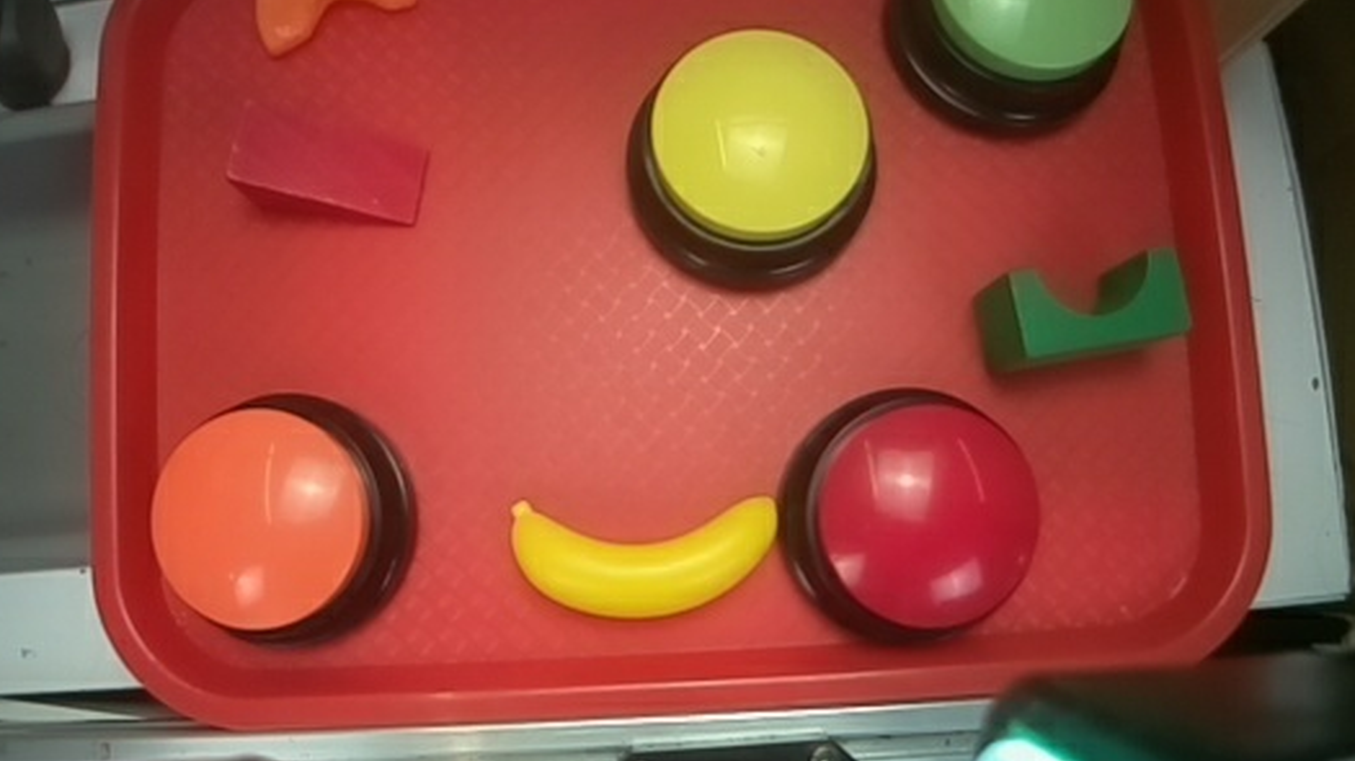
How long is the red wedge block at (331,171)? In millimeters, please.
66 mm.

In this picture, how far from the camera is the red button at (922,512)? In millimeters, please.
The camera is 260 mm from the red button at (922,512).

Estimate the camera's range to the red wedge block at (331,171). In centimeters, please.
29.2 cm.

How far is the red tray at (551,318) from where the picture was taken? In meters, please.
The depth is 0.299 m.

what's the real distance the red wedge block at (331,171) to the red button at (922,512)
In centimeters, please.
Around 23.0 cm.

